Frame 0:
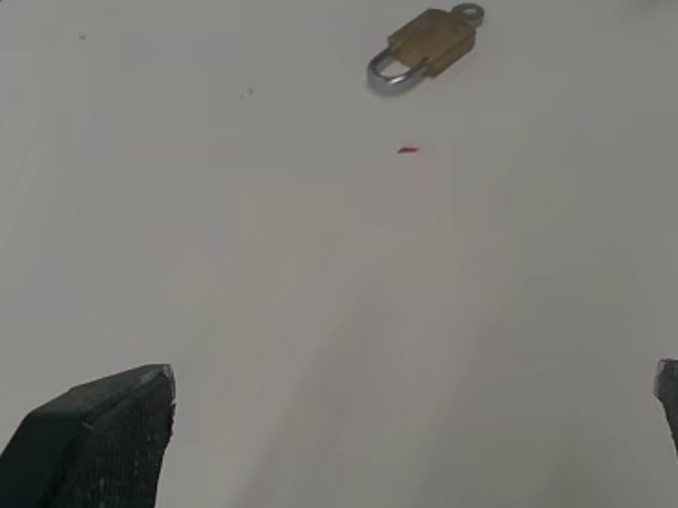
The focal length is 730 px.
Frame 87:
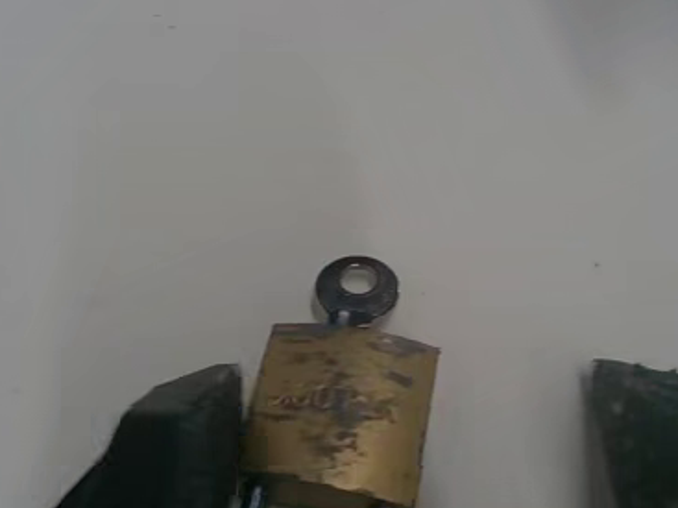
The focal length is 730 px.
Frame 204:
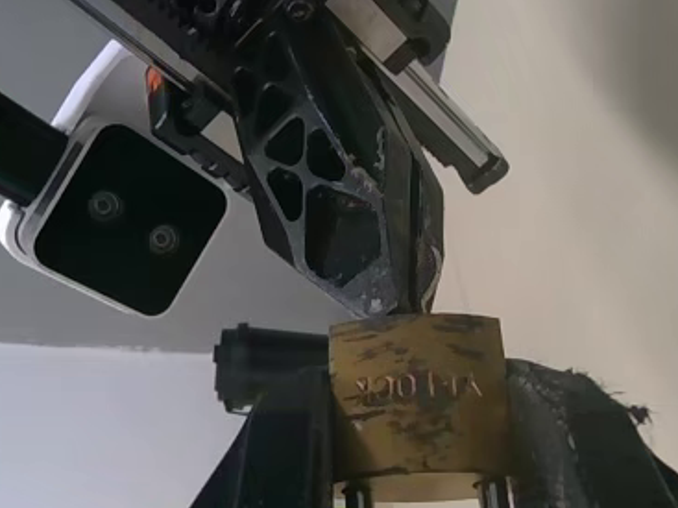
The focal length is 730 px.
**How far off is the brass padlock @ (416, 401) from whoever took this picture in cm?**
8.9

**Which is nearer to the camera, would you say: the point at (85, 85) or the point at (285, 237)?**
point at (285, 237)

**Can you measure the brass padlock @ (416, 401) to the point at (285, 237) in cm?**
4.6

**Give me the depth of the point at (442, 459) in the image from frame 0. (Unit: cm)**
16.9

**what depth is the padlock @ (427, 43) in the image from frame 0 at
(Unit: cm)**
26.1

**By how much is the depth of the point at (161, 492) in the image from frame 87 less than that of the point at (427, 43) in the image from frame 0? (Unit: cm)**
18.7

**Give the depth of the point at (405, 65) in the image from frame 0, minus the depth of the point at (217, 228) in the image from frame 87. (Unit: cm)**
14.1

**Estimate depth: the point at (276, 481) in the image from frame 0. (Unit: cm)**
17.3

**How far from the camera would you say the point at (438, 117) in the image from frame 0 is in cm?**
24.8

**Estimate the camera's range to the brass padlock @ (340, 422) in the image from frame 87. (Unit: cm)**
9.1

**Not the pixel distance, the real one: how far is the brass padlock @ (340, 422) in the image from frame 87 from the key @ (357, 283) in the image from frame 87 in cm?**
2.8

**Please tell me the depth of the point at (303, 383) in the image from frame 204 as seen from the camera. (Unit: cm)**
9.1

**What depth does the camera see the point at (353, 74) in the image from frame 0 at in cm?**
26.9

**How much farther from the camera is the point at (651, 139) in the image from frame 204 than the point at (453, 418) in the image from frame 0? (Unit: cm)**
10.3

